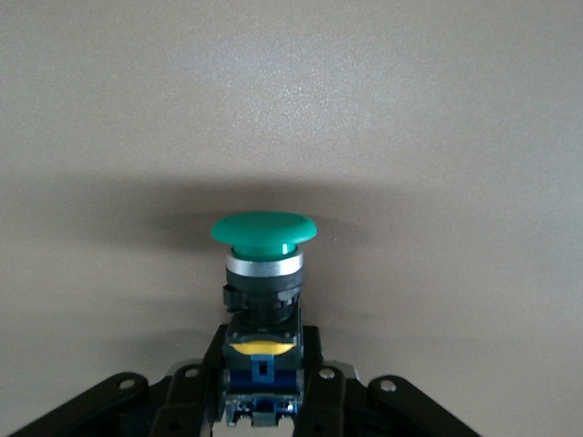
Input: How much more depth does the point at (500, 270) have than the button at pixel (262, 238) (centimeters)? Answer in JSON.
Output: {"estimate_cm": 3.3}
Input: So how far away from us is the point at (363, 325) in this picture (centimeters)? Answer in JSON.
Output: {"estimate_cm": 16.0}
Input: What's the range from the camera to the point at (244, 31) (centimeters)? Answer in JSON.
Output: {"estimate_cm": 13.6}
Input: what depth is the point at (217, 59) at
[centimeters] Answer in JSON.
Output: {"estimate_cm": 13.7}
Input: Depth check: which is nearer the camera, the point at (330, 386) or the point at (133, 255)? Answer in JSON.
Output: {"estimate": "point at (330, 386)"}
Input: Need depth of the point at (308, 365) from the camera. [centimeters] Answer in JSON.
Output: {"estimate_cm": 12.5}
Input: Could you work out the distance between the button at pixel (262, 238) and the point at (330, 386) (centimeters)? Answer in JSON.
Output: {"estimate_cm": 5.3}
